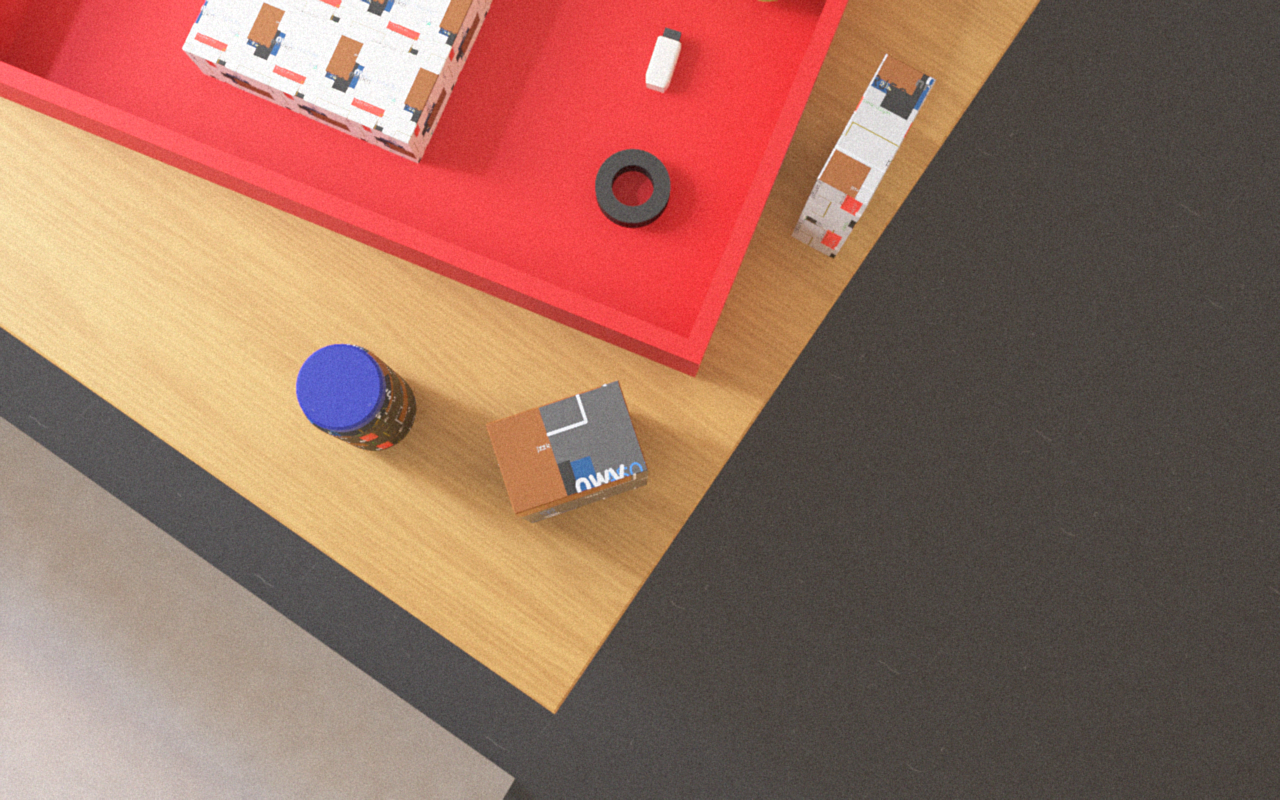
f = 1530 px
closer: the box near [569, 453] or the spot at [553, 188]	box near [569, 453]
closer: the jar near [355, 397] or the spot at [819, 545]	jar near [355, 397]
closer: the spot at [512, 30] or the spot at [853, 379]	spot at [512, 30]
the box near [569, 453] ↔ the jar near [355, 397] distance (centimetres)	15
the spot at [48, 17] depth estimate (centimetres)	118
